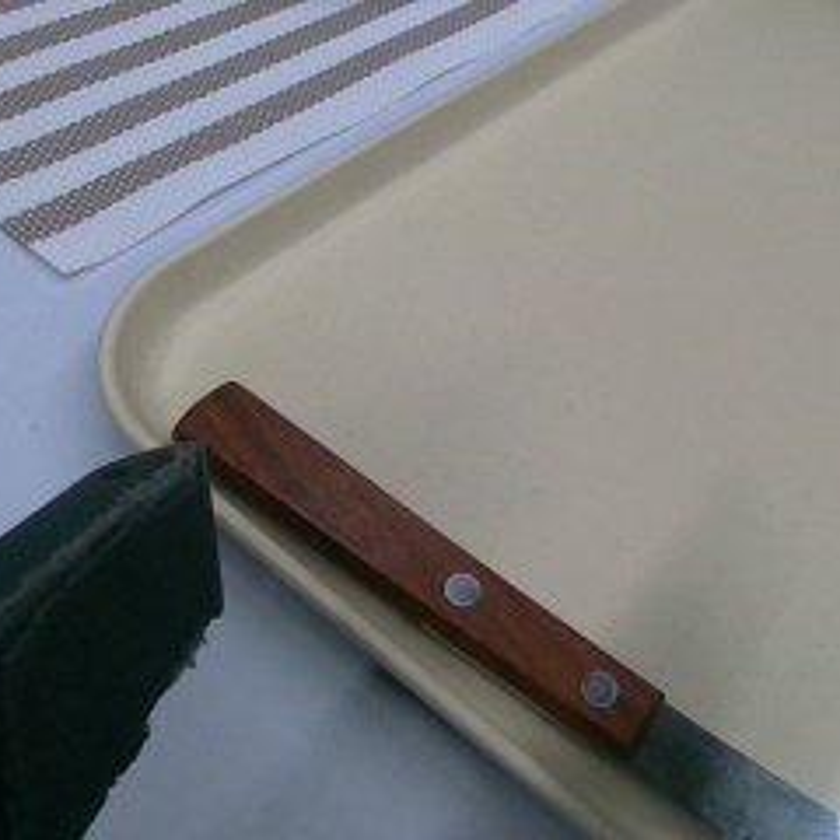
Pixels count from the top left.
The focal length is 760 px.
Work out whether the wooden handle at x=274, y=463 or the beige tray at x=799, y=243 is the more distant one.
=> beige tray
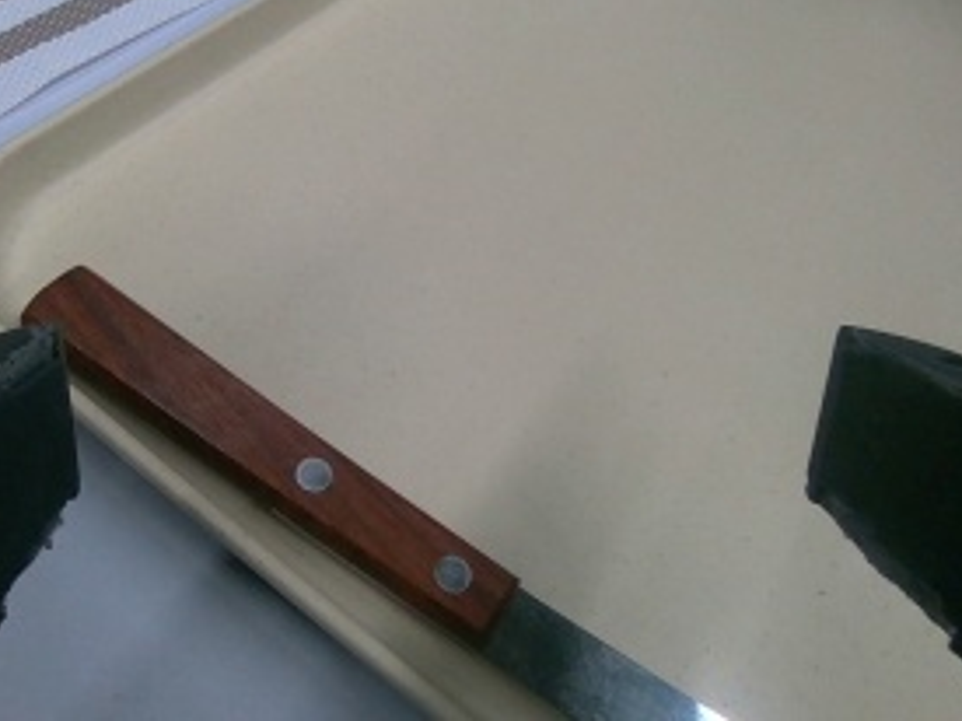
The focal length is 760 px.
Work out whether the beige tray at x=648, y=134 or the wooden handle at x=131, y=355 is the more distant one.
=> beige tray
